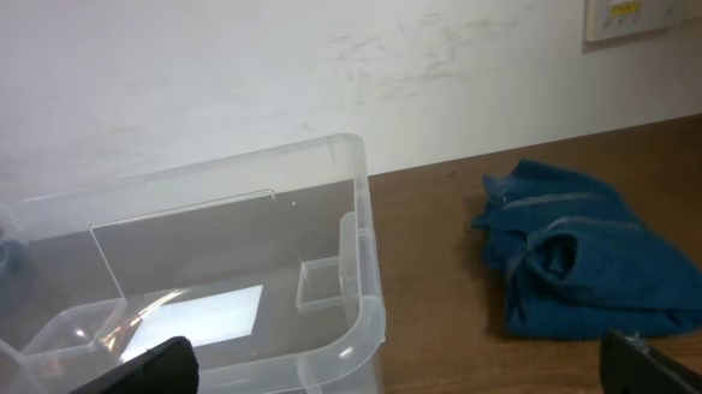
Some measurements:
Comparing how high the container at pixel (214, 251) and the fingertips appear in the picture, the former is higher.
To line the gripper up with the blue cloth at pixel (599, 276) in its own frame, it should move 14.6 cm right and 7.6 cm down.
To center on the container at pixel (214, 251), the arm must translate left.
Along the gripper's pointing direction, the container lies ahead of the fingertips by 29.5 cm.
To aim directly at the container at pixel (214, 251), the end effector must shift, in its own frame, down.
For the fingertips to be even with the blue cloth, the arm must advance 15.0 cm.
